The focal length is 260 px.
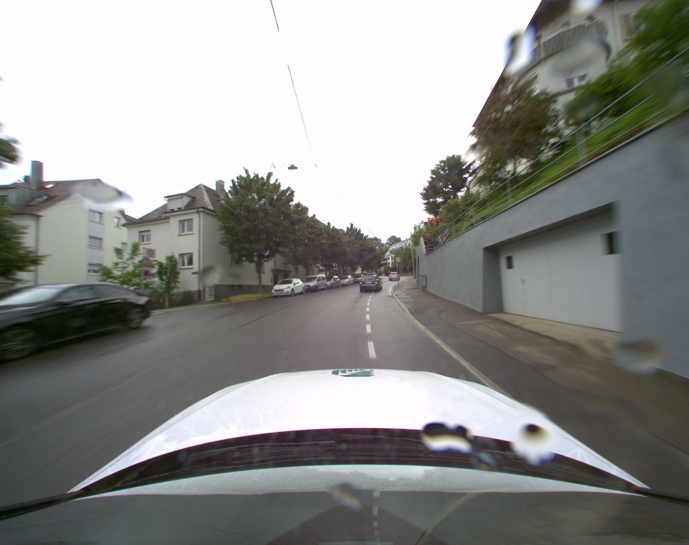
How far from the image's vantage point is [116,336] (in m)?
6.72

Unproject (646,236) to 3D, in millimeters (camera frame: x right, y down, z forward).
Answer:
(4261, -487, 3703)

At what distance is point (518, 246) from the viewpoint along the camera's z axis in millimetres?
7662

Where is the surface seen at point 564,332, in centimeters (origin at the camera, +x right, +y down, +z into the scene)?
(438, 124, 525)

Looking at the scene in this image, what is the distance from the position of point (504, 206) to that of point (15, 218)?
18.5m

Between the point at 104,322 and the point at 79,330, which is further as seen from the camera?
the point at 104,322

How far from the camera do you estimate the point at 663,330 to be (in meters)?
3.44

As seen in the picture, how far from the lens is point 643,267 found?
12.2 ft

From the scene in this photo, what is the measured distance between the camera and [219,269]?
22314 millimetres

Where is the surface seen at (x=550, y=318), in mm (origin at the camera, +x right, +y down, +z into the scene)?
(5024, 1171, 6446)

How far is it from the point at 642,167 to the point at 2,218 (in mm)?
18808

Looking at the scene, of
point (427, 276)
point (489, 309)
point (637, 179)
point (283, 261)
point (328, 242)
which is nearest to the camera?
point (637, 179)

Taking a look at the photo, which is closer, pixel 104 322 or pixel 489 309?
pixel 104 322

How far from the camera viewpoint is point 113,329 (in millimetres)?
7387

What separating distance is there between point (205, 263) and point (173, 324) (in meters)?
14.2

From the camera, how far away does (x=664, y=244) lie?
3.46 m

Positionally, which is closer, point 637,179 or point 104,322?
point 637,179

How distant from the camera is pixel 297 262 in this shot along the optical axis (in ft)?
98.3

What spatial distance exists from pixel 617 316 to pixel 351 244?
4385 cm

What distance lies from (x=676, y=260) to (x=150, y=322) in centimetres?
1208

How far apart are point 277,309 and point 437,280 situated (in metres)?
9.32

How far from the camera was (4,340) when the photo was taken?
4770 mm

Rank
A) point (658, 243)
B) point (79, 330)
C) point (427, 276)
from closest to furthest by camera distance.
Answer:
point (658, 243) < point (79, 330) < point (427, 276)
